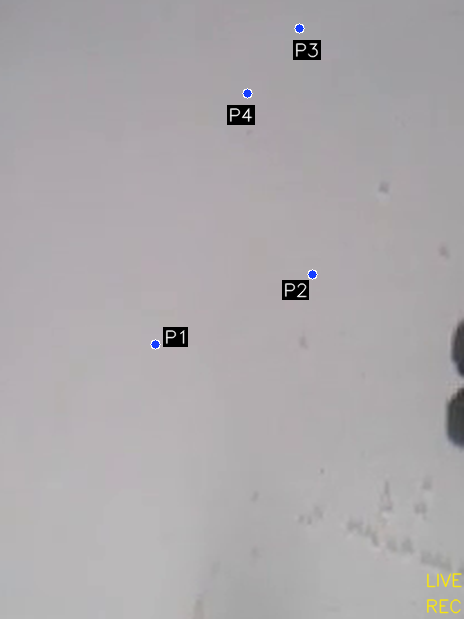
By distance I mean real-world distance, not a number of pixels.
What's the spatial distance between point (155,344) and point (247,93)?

11.8 cm

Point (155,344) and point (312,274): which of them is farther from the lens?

point (155,344)

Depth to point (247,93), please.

44.0 cm

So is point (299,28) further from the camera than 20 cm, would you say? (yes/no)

yes

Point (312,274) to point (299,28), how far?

9.1 cm

